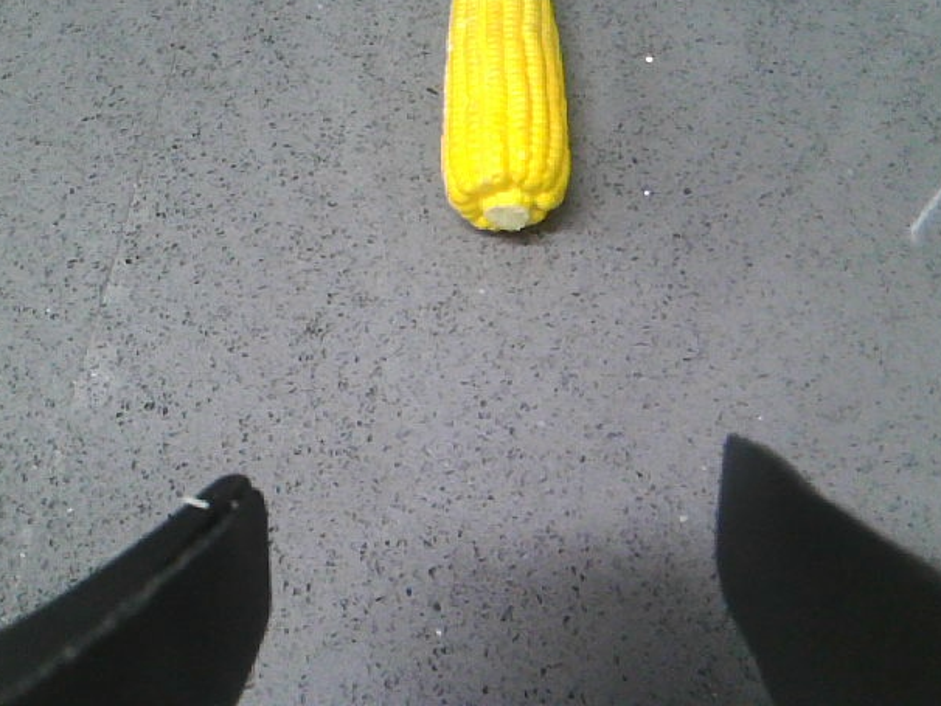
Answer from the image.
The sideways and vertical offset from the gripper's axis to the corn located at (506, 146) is 0.00 meters right and 0.03 meters up.
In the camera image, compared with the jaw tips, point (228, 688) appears lower.
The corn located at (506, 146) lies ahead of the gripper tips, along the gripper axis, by 0.20 meters.
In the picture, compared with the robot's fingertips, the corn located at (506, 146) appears higher.
